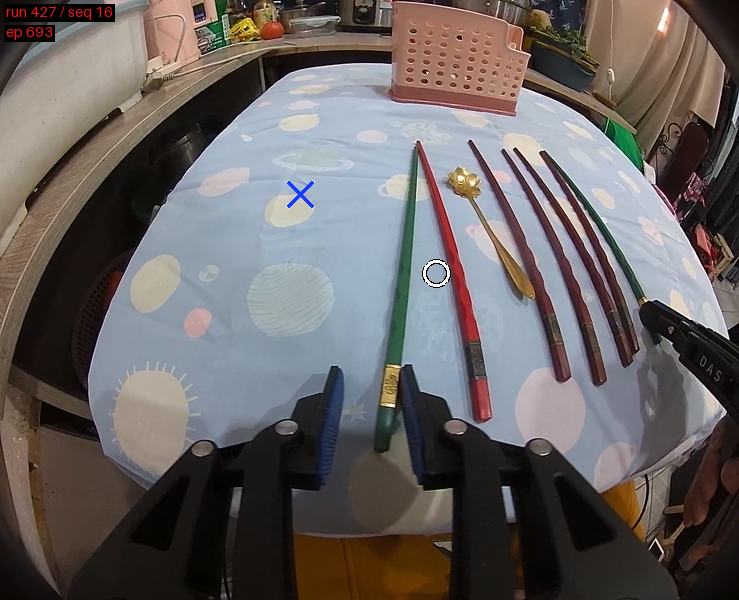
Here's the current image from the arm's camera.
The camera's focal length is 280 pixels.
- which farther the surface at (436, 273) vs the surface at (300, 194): The surface at (300, 194).
